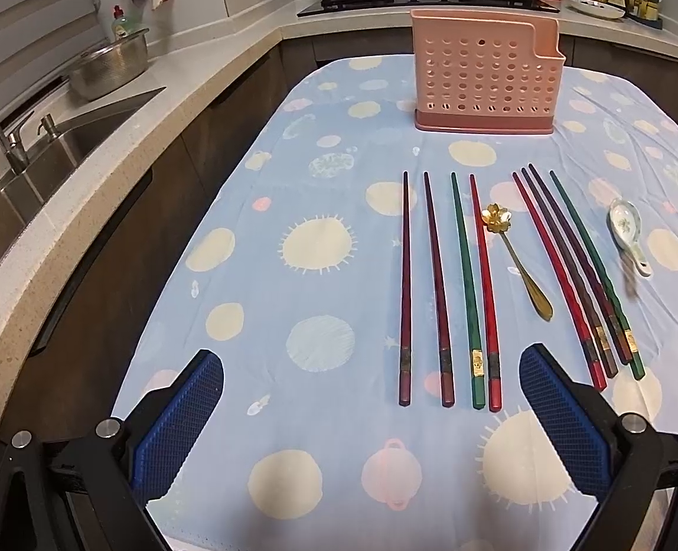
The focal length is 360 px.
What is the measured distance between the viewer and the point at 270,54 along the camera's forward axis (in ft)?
2.545

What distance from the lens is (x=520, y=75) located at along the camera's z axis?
13.03 inches

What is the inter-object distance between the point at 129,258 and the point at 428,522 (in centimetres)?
44.8

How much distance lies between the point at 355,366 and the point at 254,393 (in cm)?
7.1

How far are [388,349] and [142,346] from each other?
205 mm

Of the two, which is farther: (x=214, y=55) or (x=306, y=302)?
(x=214, y=55)

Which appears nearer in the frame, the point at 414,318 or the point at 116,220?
the point at 414,318

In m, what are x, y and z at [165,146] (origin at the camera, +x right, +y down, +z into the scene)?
(-0.256, -0.181, 0.462)

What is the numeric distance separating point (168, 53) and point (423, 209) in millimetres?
1000

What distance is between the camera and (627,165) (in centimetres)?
32.1

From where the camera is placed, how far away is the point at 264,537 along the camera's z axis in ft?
0.563

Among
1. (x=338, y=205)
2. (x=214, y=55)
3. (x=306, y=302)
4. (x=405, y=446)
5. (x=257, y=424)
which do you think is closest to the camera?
(x=405, y=446)

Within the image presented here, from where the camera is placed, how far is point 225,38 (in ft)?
2.628

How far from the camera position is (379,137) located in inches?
16.36

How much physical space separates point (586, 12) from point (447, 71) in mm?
861

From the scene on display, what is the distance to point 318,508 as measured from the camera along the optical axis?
0.594ft

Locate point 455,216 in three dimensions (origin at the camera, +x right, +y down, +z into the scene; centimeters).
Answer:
(10.4, -5.2, 31.1)

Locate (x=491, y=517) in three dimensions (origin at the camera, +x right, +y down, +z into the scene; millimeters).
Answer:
(81, 139, 158)

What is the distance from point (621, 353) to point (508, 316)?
93mm

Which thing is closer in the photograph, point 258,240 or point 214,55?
point 258,240

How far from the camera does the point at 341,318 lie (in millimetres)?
264

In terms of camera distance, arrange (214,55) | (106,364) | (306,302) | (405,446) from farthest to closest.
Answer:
(214,55) → (106,364) → (306,302) → (405,446)

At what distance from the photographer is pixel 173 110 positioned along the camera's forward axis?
0.465m
